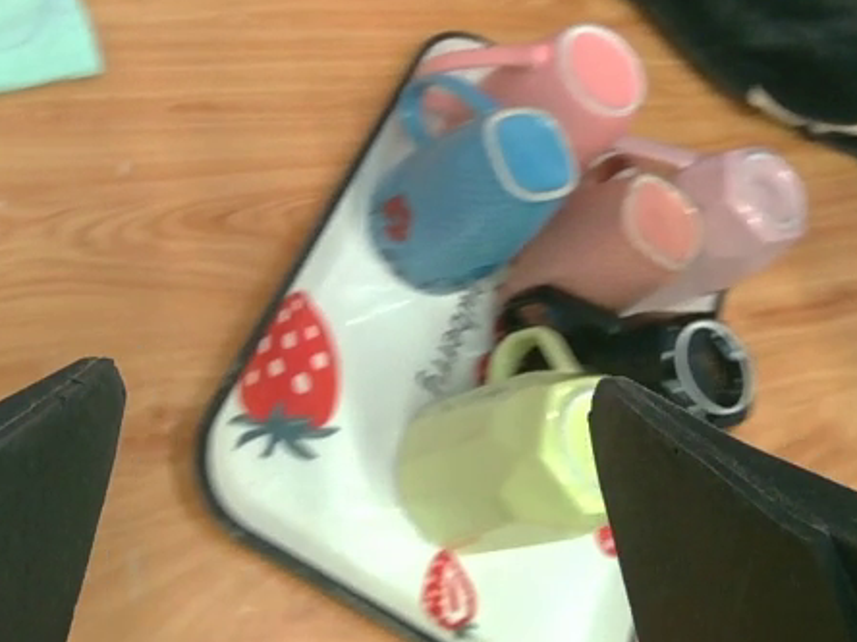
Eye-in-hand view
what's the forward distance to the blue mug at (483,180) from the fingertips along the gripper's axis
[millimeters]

215

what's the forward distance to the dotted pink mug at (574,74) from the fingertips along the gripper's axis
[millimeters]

288

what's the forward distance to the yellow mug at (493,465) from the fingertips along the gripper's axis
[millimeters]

94

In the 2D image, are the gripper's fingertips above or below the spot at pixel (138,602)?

Above.

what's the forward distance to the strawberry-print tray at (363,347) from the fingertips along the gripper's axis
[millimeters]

182

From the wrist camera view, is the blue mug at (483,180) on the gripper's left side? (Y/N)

N.

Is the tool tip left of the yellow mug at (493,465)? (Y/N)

Y.

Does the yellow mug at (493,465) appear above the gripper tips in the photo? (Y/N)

N.

